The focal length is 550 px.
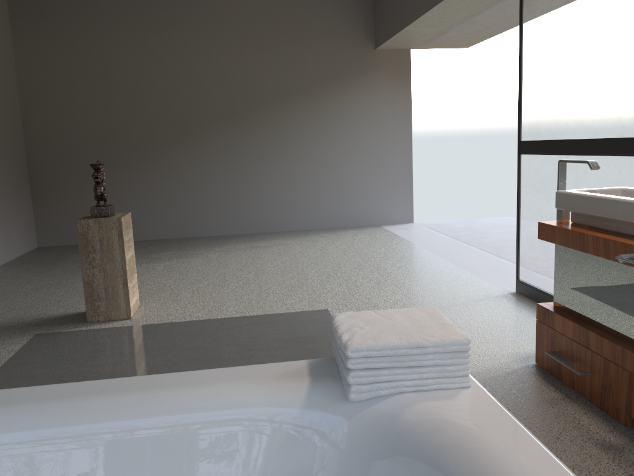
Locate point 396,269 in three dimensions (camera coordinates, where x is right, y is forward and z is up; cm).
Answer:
(71, 487, -33)

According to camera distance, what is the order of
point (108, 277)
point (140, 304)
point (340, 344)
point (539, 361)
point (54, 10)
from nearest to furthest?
point (340, 344) → point (539, 361) → point (108, 277) → point (140, 304) → point (54, 10)

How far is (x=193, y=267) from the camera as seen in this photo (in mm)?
5318

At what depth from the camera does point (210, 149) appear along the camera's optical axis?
706 cm

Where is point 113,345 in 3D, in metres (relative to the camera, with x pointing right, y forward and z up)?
(-1.20, 3.24, -0.67)

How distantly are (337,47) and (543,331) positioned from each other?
5380 millimetres

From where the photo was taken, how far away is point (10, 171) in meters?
6.26

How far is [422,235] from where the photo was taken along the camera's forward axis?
6575 millimetres

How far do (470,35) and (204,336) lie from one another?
16.3 ft

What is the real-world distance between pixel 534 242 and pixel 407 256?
5009mm

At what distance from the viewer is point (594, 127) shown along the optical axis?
5133 millimetres

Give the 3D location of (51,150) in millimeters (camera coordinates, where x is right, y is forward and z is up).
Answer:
(-3287, 6787, 1015)

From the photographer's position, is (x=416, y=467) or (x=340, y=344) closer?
(x=416, y=467)

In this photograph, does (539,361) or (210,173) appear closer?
(539,361)

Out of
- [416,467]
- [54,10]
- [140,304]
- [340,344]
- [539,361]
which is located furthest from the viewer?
[54,10]

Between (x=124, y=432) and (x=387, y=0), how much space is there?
619cm

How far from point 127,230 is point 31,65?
160 inches

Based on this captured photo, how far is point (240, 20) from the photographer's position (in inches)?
271

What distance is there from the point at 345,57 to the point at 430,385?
637 centimetres

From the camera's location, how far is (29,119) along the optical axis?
6.70 m

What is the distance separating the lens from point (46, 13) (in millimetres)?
6556

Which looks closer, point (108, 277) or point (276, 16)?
point (108, 277)

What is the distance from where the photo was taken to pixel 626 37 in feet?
15.7
